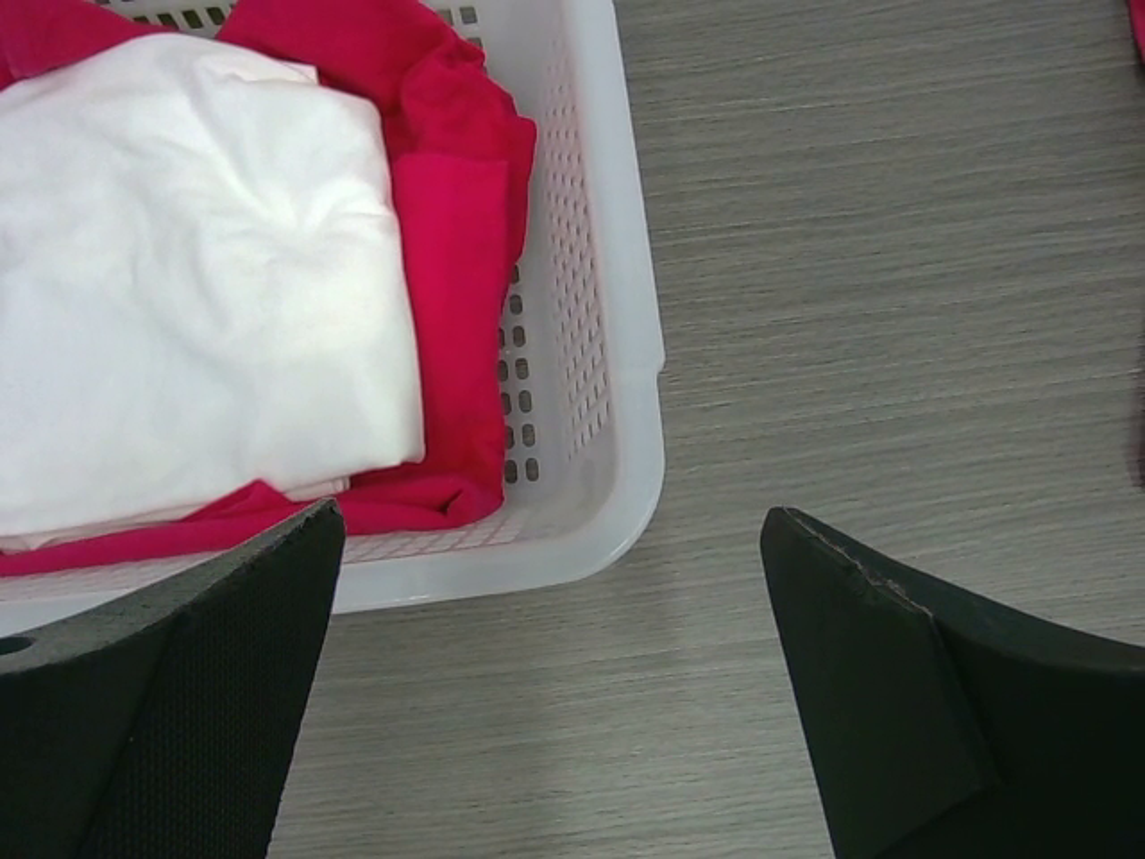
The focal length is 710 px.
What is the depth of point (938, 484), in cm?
30.9
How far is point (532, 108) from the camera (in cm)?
31.2
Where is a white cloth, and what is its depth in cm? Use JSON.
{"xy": [208, 323], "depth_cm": 27.2}
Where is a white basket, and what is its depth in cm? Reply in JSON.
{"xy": [582, 357], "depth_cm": 25.9}
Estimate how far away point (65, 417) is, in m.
0.277
